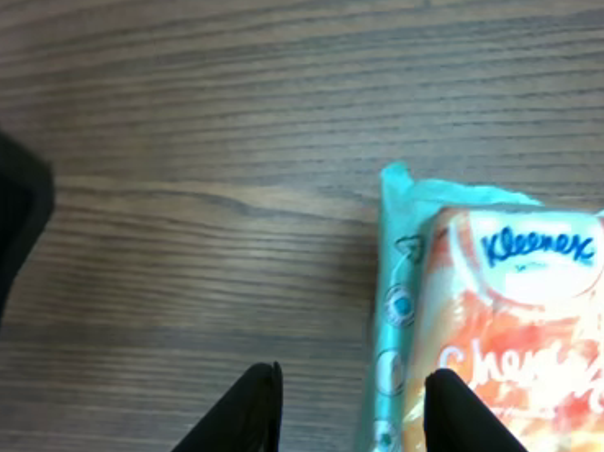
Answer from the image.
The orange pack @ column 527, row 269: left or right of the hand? right
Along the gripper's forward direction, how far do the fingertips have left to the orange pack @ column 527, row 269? about 0.046 m
